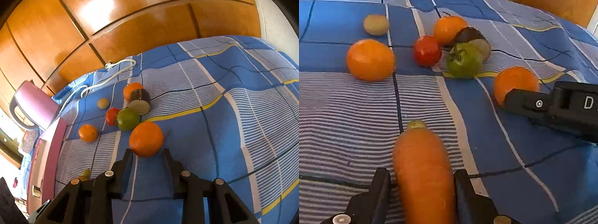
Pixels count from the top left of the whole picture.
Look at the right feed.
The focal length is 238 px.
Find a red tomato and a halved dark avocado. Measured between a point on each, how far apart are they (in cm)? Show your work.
Red tomato: at (427, 50), depth ≈ 20.9 cm
Halved dark avocado: at (473, 40), depth ≈ 21.8 cm
Offset in the image plane ≈ 4.7 cm
Depth offset = 21.8 - 20.9 = 0.9 cm
Straight-line distance = √(offset in the image plane² + depth offset²) = √(4.7² + 0.9²) = 4.8 cm
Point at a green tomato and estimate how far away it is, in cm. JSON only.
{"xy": [463, 60], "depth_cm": 20.2}
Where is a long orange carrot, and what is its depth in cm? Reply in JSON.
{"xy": [427, 211], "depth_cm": 9.9}
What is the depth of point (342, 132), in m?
0.146
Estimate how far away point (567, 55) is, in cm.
28.6
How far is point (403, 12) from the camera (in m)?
0.297
